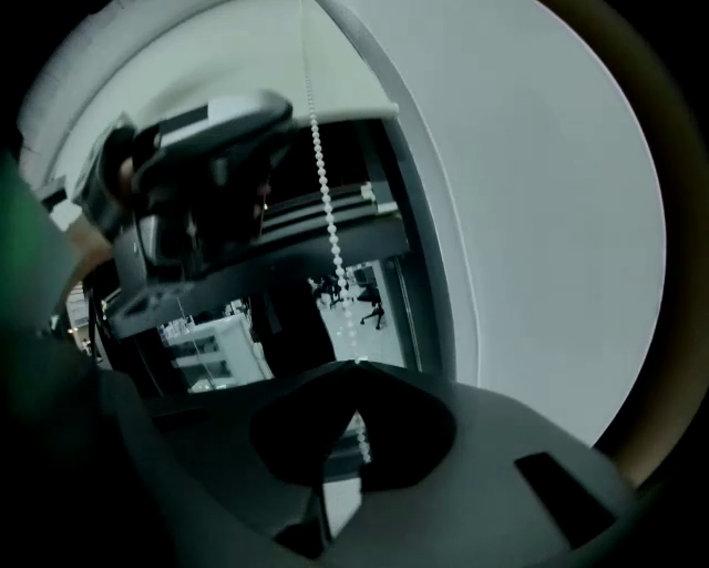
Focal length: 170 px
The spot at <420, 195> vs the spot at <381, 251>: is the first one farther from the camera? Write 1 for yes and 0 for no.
0
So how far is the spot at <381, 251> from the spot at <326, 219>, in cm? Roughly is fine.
10 cm
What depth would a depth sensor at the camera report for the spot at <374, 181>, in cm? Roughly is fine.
The spot at <374, 181> sits about 25 cm away.
